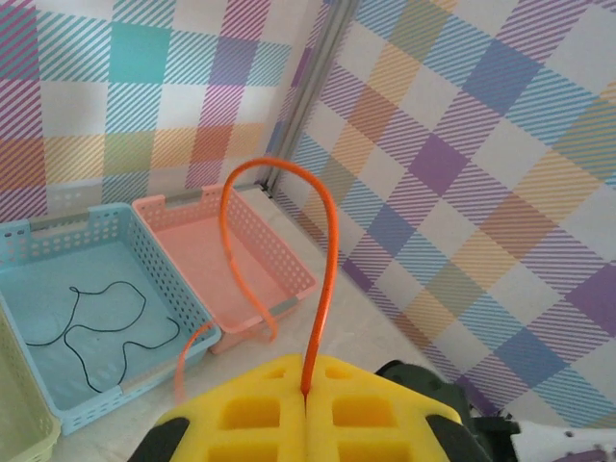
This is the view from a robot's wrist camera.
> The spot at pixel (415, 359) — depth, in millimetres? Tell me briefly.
Estimated at 740 millimetres.
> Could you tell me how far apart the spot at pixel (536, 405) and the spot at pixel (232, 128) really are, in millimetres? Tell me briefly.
Looks like 800 millimetres.
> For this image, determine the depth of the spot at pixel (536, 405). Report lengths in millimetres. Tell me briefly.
Around 692 millimetres.
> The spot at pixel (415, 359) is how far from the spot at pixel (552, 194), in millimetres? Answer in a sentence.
It's about 384 millimetres.
